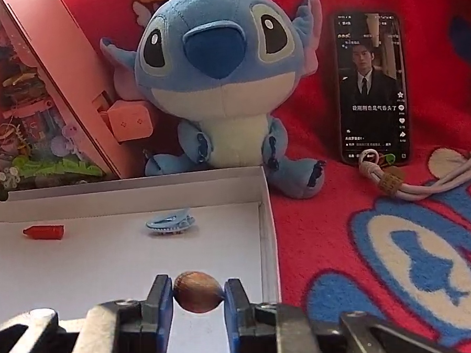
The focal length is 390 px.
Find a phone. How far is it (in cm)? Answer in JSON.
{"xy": [372, 90], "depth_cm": 36.1}
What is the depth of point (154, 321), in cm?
9.5
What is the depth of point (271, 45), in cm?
29.1
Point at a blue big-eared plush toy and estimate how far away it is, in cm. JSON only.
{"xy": [220, 55], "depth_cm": 28.2}
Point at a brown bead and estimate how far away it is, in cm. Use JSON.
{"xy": [197, 291], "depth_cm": 13.7}
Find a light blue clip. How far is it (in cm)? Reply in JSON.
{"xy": [179, 220], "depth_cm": 31.0}
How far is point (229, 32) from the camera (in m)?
0.28
